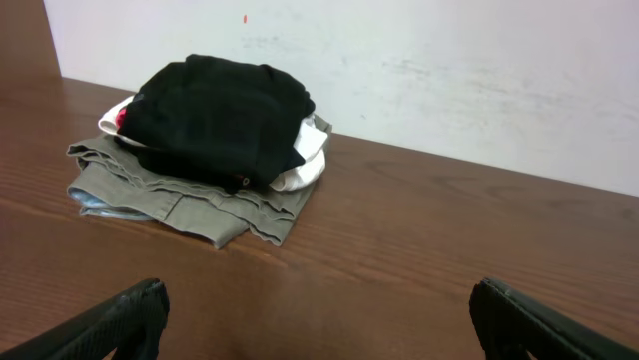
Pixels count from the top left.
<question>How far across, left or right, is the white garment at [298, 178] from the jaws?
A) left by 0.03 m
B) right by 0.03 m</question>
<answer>A) left by 0.03 m</answer>
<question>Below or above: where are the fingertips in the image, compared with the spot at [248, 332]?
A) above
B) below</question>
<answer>A) above</answer>
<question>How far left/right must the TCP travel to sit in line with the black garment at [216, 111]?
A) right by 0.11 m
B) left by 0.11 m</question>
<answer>B) left by 0.11 m</answer>
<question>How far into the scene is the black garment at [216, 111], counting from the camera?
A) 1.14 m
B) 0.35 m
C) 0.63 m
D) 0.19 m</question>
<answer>B) 0.35 m</answer>
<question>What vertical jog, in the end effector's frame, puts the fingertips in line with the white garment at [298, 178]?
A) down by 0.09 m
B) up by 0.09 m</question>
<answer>A) down by 0.09 m</answer>
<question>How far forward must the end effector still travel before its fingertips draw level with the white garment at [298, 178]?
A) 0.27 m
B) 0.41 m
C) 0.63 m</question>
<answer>A) 0.27 m</answer>
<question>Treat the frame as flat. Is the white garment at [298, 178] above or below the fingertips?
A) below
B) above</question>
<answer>B) above</answer>
